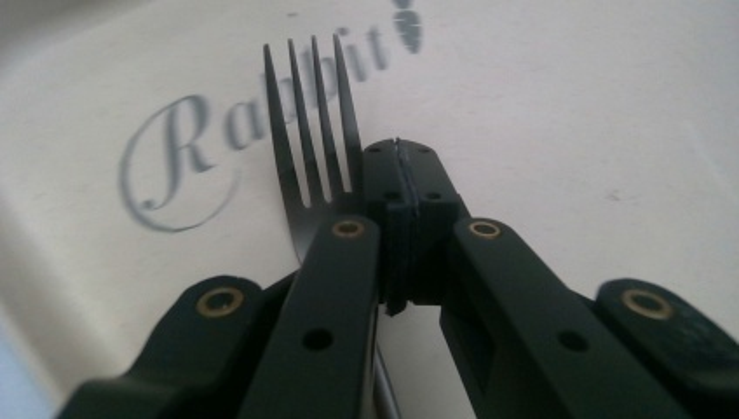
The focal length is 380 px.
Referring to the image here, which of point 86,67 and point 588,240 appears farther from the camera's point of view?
point 588,240

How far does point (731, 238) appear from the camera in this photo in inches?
5.32

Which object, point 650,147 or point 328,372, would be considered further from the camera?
point 650,147

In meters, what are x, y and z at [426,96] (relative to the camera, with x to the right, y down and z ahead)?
(0.017, -0.035, 0.117)

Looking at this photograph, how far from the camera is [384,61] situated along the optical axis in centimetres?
11.5

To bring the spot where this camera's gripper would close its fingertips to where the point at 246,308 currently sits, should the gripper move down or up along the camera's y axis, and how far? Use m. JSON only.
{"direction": "down", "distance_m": 0.021}

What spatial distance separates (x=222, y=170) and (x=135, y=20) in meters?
0.047

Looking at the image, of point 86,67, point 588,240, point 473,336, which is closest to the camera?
point 473,336

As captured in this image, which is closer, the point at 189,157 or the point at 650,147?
the point at 189,157

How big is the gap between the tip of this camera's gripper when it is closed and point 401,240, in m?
0.027

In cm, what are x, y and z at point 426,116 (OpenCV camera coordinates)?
(1.7, -2.9, 11.6)

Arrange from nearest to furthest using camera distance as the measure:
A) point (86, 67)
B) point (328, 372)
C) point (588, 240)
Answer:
point (328, 372) < point (86, 67) < point (588, 240)

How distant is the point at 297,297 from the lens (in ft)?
0.199

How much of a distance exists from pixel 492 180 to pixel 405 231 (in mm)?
48

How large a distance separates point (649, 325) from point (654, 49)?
0.414 ft

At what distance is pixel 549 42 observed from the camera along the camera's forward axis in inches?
5.06

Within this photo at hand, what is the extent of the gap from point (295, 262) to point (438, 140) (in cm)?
5.6

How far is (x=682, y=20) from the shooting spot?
14.3 centimetres

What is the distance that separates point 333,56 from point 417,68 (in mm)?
26

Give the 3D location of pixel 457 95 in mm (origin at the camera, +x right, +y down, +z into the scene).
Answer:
(28, -36, 119)

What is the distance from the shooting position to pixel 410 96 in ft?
0.379

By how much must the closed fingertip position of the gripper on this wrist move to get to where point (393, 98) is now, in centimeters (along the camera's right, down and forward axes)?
(0.2, -2.9, 0.7)

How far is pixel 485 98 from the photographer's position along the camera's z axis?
0.396 feet

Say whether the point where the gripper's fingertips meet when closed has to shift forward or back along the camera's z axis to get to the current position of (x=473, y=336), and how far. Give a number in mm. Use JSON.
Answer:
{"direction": "back", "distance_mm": 33}

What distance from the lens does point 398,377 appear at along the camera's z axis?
0.105m

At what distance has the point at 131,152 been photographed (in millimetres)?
98

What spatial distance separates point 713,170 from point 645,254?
45 millimetres
